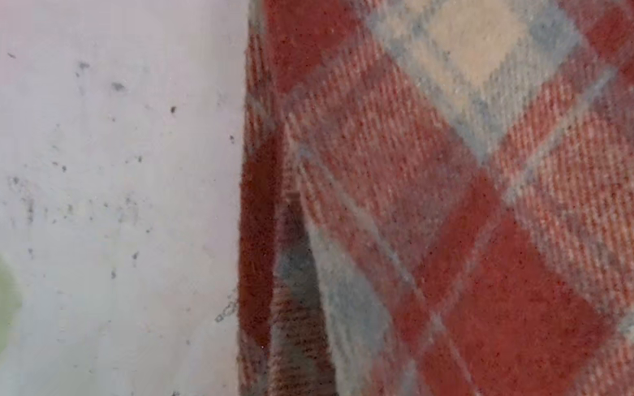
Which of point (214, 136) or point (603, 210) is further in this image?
point (214, 136)

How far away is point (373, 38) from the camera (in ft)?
0.436

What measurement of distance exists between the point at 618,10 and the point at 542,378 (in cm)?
8.2

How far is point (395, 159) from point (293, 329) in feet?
0.144

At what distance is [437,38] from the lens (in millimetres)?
131

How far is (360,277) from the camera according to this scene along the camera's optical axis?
0.404ft

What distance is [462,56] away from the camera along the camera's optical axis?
130 mm

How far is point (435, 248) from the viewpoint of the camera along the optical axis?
4.96 inches

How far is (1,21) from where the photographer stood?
0.459ft

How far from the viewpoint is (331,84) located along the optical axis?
0.132 metres

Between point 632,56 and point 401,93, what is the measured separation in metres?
0.054

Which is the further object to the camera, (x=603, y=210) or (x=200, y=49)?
(x=200, y=49)

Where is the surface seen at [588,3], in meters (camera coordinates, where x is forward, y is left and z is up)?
(0.126, -0.063, 0.042)

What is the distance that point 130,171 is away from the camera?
0.456 feet

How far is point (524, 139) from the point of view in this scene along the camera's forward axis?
0.125m

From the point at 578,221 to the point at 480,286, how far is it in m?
0.026

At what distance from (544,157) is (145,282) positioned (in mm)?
99

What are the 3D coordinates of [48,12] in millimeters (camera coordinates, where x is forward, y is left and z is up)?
(140, 61, 39)

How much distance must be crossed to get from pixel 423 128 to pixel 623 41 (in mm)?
50

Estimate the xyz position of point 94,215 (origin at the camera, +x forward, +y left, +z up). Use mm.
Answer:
(138, 52, -5)

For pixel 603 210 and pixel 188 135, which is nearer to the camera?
pixel 603 210
